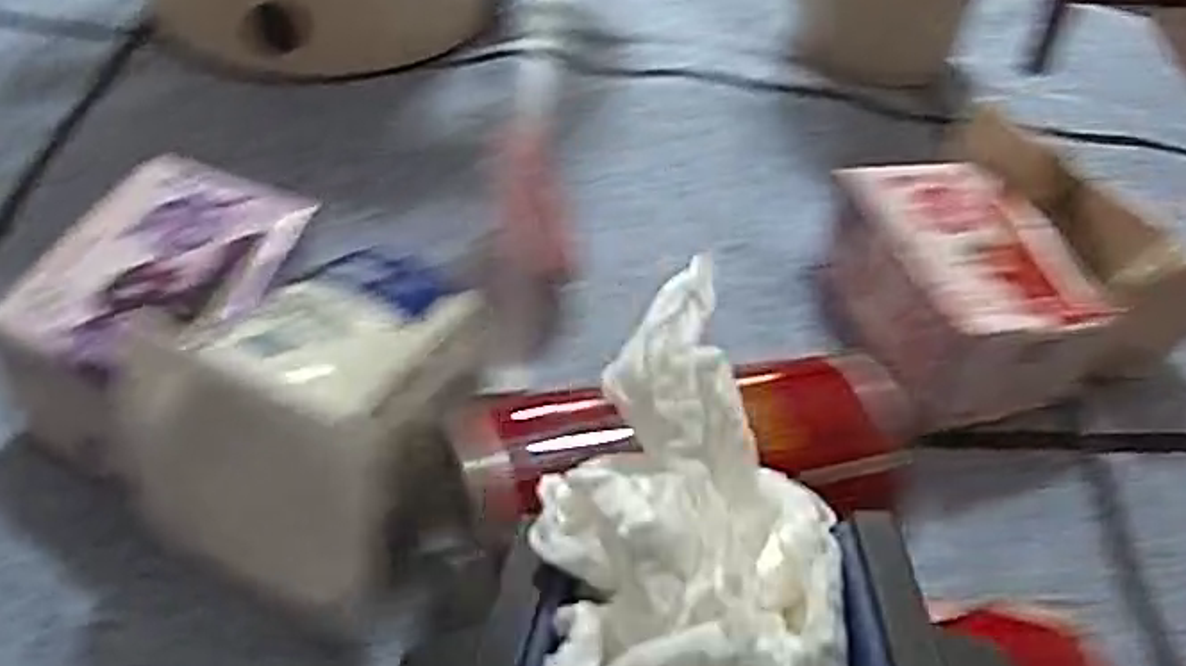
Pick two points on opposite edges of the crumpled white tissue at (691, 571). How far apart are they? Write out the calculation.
Physical span ≈ 2.6 cm
Endpoints: (580, 586), (841, 553)
Span in pixels = √((841 − 580)² + (586 − 553)²) = 263 px
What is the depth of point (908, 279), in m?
0.280
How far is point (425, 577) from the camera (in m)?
0.223
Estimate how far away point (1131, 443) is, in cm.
29.1
